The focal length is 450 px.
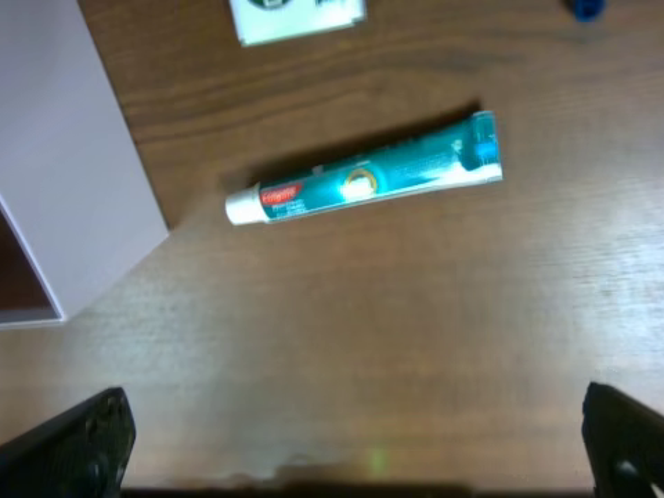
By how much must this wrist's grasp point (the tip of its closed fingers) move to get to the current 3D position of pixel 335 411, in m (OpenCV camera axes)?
(0.000, 0.087, 0.241)

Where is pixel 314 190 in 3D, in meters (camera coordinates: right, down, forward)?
(-0.009, -0.030, 0.233)

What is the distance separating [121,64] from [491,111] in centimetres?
19.6

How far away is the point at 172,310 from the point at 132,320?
0.038 meters

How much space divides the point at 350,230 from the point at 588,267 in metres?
0.133

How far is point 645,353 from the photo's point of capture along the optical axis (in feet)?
0.842

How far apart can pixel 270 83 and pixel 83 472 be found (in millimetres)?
195

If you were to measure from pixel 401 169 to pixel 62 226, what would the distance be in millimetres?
162

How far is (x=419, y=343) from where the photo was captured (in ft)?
0.946

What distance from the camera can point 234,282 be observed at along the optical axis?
29.8cm

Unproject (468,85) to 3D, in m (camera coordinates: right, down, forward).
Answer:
(0.065, -0.078, 0.211)

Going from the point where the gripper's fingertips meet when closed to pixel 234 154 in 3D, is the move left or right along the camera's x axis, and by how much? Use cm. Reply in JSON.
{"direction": "left", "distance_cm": 5.8}

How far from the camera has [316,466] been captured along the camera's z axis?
371mm

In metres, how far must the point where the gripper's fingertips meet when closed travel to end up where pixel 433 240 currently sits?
0.171

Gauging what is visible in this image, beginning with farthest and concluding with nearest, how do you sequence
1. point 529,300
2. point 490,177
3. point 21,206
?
1. point 529,300
2. point 490,177
3. point 21,206

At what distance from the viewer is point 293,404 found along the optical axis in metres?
0.341

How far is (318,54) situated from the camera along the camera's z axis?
219 mm

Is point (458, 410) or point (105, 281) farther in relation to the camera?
point (458, 410)

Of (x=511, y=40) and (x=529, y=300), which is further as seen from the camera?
(x=529, y=300)

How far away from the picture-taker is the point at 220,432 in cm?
37.7

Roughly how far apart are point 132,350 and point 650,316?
0.353 meters

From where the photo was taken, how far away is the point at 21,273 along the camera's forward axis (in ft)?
0.970

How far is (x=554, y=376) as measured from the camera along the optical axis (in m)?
0.278

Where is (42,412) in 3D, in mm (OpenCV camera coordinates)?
(-266, 151, 419)

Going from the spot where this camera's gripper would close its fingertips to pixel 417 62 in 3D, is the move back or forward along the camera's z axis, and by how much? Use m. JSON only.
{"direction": "forward", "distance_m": 0.116}

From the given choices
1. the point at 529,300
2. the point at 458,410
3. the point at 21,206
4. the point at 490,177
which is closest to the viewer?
the point at 21,206

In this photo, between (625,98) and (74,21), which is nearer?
(625,98)
